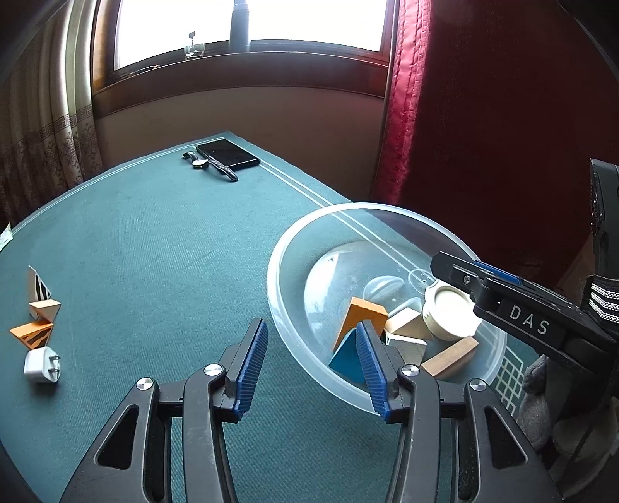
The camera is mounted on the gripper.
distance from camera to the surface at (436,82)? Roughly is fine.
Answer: around 13 inches
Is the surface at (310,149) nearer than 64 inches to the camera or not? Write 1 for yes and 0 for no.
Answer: 1
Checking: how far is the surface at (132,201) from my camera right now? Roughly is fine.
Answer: around 11 inches
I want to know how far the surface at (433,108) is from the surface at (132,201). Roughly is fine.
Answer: around 23 inches
